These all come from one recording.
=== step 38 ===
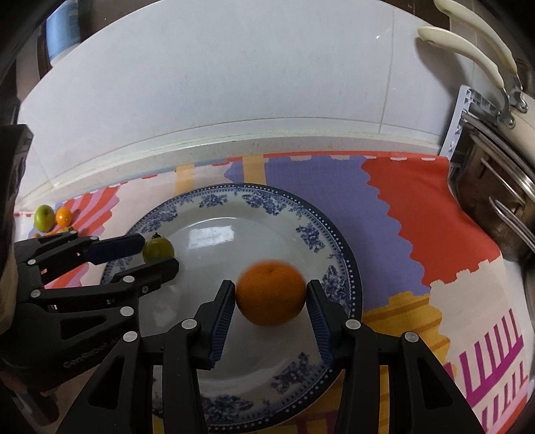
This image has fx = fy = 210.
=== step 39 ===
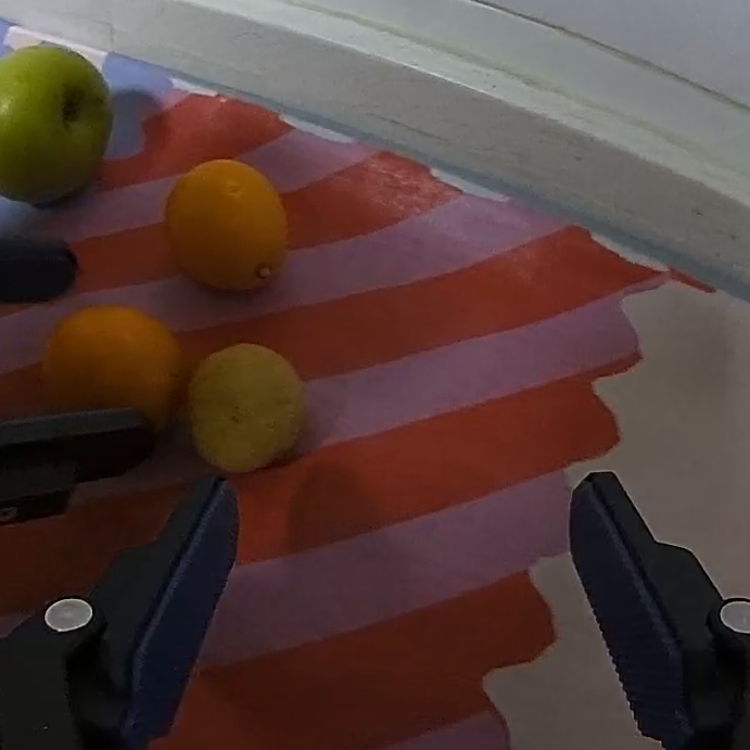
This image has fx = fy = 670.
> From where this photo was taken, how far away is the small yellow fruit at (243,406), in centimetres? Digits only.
13.5
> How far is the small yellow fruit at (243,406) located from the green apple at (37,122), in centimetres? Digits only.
10.3
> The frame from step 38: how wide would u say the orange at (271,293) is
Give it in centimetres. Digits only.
3.7
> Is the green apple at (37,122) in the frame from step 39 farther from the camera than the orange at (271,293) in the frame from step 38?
yes
